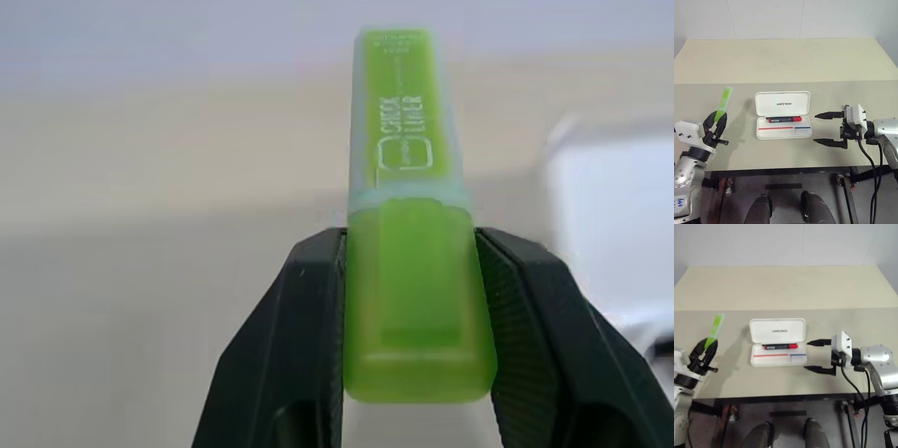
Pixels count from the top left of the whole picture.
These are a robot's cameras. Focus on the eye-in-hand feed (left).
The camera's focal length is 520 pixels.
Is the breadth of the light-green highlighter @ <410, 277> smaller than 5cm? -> Yep.
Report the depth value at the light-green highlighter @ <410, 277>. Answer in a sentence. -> The light-green highlighter @ <410, 277> sits 8.9cm from the camera.
